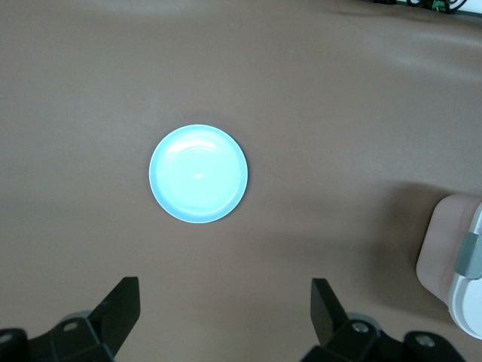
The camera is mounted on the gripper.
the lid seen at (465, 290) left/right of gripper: Right
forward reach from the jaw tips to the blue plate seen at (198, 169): 40.2 centimetres
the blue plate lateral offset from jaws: 7.6 centimetres left
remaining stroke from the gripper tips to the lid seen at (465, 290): 25.4 centimetres
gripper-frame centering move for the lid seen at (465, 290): 33.8 centimetres right, then 11.7 centimetres down
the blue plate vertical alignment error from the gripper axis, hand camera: 5.6 centimetres up
